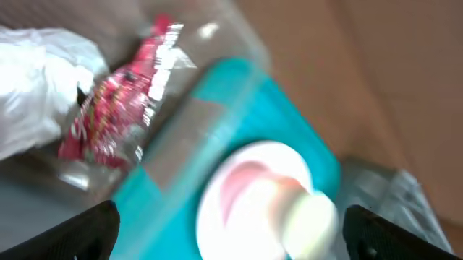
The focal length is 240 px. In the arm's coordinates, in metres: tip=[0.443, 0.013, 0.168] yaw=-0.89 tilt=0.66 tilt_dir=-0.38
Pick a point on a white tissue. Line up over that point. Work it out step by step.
White tissue: pixel (29, 79)
Where the gripper would land: (140, 145)
Gap right in the picture ≈ -0.072 m
Gap up in the picture ≈ 0.056 m
Picture right, in the arm's axes = (cos(yaw), sin(yaw)) = (cos(-0.89), sin(-0.89)) = (0.629, -0.777)
Picture up, in the arm's axes = (-sin(yaw), cos(yaw)) = (0.777, 0.629)
Move = gap right × picture right + gap up × picture up = -0.072 × (0.629, -0.777) + 0.056 × (0.777, 0.629) = (-0.002, 0.091) m
Target = tip + move = (0.443, 0.013) + (-0.002, 0.091) = (0.441, 0.104) m
Length of the move = √((-0.002)² + 0.091²) = 0.091 m
Lined up already (within 0.02 m)? 0.091 ≥ 0.02, so no
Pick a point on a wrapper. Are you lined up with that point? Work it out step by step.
Wrapper: pixel (116, 108)
Where the gripper would land: (140, 145)
Gap right in the picture ≈ -0.020 m
Gap up in the picture ≈ 0.036 m
Picture right, in the arm's axes = (cos(yaw), sin(yaw)) = (cos(-0.89), sin(-0.89)) = (0.629, -0.777)
Picture up, in the arm's axes = (-sin(yaw), cos(yaw)) = (0.777, 0.629)
Move = gap right × picture right + gap up × picture up = -0.020 × (0.629, -0.777) + 0.036 × (0.777, 0.629) = (0.015, 0.038) m
Target = tip + move = (0.443, 0.013) + (0.015, 0.038) = (0.458, 0.051) m
Length of the move = √(0.015² + 0.038²) = 0.041 m
Lined up (within 0.02 m)? 0.041 ≥ 0.02, so no
